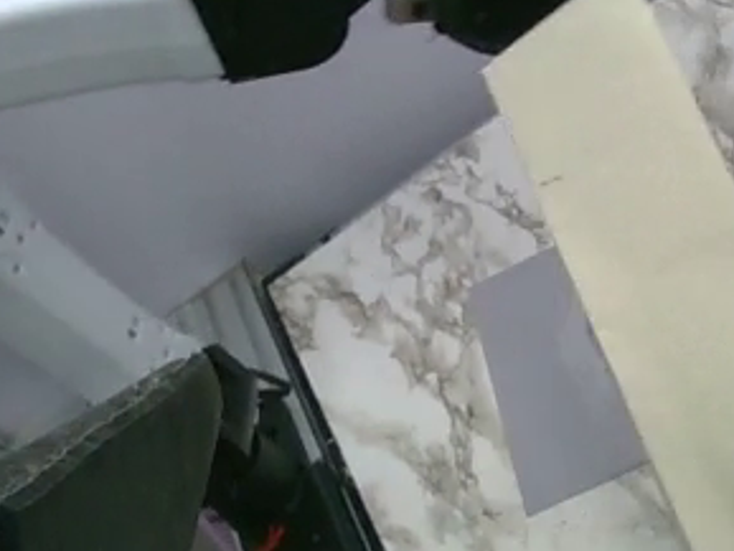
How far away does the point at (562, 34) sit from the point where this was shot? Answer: 11.5 inches
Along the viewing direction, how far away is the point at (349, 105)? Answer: 37.9 inches
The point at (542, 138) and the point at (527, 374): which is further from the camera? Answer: the point at (527, 374)
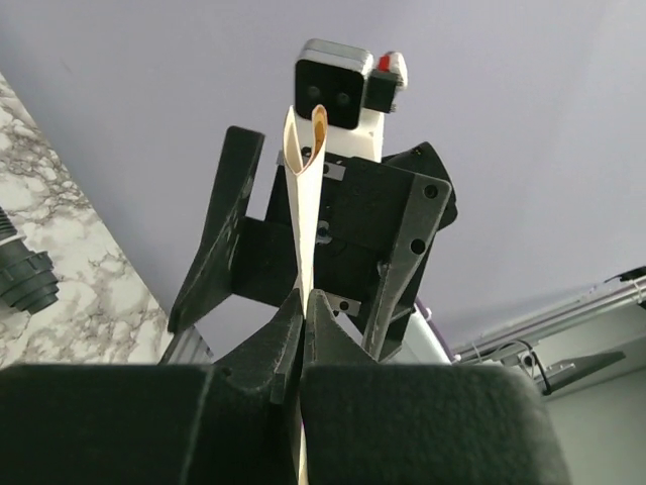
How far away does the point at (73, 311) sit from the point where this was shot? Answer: 21.1 inches
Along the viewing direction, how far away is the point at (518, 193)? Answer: 28.4 inches
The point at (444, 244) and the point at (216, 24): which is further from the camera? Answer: the point at (444, 244)
